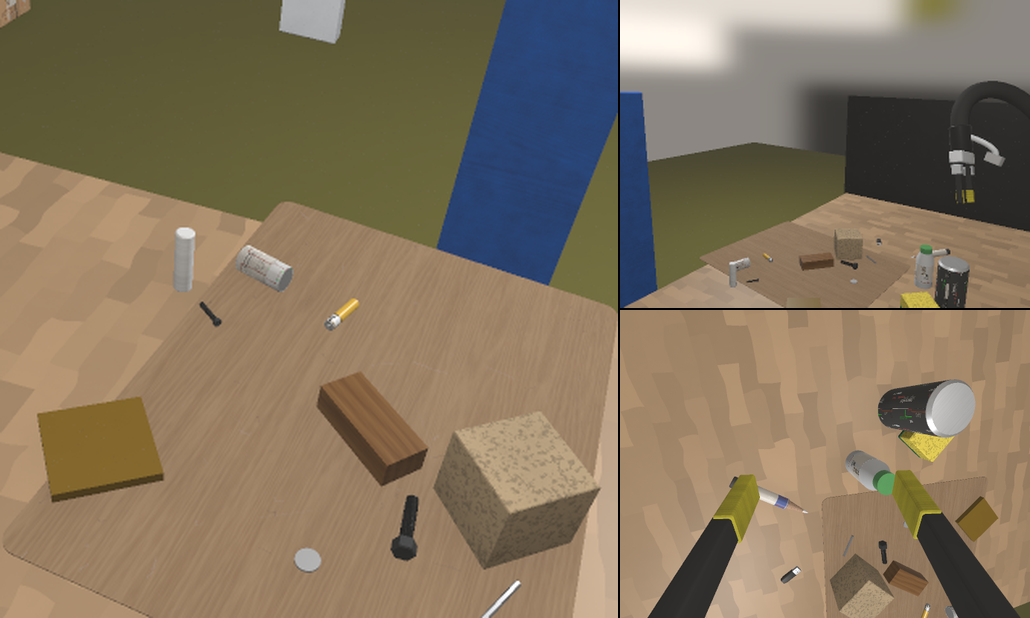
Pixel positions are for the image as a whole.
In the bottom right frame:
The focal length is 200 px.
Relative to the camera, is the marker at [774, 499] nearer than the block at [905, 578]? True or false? True
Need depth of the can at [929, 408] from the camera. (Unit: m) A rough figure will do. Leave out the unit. 0.22
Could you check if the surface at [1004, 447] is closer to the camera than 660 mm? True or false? True
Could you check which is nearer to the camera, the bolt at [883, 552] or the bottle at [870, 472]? bottle
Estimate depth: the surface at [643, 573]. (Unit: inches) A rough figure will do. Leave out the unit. 13
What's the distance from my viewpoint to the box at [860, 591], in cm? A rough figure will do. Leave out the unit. 34
